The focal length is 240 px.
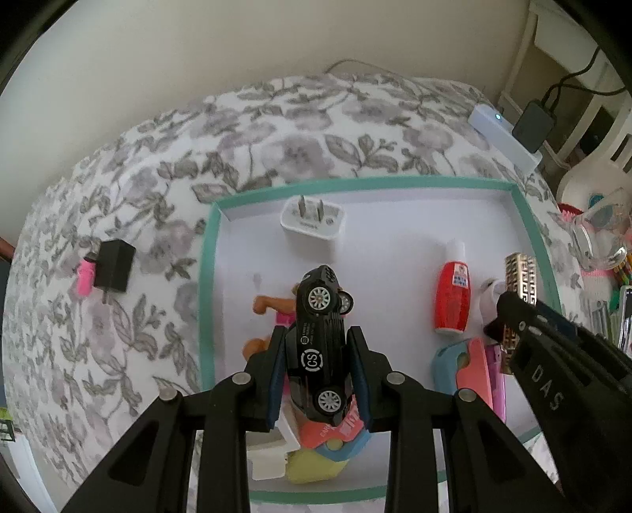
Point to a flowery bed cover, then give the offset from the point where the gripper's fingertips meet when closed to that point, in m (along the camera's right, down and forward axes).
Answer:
(118, 315), offset (-0.205, 0.012, 0.059)

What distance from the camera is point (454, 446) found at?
0.05m

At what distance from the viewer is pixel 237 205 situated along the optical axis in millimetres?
190

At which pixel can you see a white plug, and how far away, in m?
(312, 224), 0.153 m

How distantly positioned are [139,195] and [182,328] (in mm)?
190

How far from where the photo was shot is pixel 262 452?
123mm

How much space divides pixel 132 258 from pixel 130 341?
87 millimetres

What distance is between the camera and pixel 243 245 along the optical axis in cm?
19.9

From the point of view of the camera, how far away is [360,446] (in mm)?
125

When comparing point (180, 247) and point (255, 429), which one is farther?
point (180, 247)

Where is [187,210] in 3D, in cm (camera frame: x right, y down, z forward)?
(-13.1, -6.3, 22.1)

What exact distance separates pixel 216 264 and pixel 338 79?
326 millimetres

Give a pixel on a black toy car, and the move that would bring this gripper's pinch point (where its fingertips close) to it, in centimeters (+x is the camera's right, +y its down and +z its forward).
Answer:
(320,348), offset (0.2, -0.4, -3.6)

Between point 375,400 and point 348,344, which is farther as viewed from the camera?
point 348,344

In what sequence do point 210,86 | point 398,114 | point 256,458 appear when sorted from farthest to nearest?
point 210,86, point 398,114, point 256,458

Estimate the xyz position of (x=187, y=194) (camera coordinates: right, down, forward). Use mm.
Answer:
(-138, -84, 229)

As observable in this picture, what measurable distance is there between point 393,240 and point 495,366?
0.13 metres

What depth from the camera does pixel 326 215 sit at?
0.15 m

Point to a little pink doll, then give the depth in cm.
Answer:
(279, 304), 14.9 cm

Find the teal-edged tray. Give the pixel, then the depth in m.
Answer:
(207, 283), 0.167 m

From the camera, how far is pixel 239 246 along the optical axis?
0.651 ft

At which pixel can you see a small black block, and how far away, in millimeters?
[115,265], 181 millimeters

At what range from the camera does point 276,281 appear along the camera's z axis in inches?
7.31
